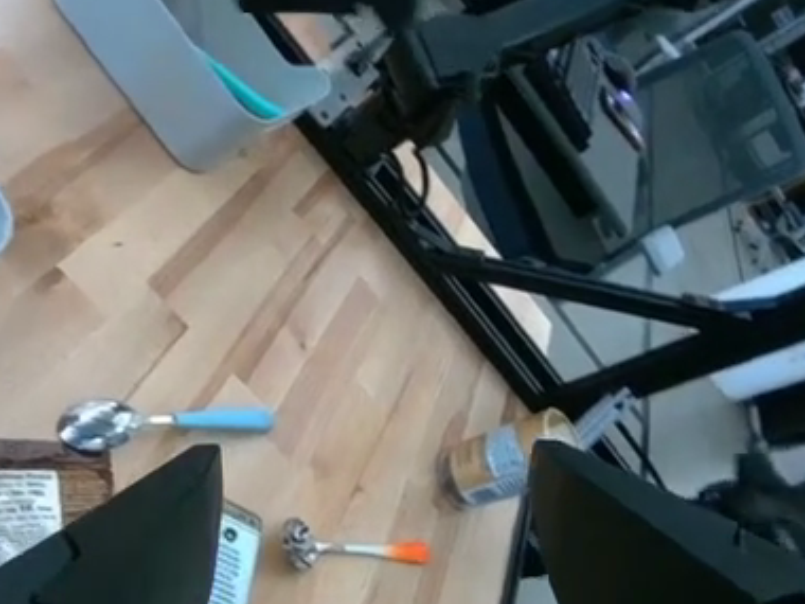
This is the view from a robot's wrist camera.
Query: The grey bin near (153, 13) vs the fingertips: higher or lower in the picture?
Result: Higher
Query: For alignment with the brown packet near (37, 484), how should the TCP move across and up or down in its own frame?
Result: 15.7 cm to the left, 13.2 cm down
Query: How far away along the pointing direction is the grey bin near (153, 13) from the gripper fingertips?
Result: 41.3 cm
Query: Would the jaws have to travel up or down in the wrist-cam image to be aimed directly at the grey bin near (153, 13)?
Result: Up
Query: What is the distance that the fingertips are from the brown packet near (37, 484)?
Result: 29.7 cm
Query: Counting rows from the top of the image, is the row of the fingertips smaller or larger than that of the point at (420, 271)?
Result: Larger
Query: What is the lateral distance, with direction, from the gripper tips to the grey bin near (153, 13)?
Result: 12.2 cm to the left
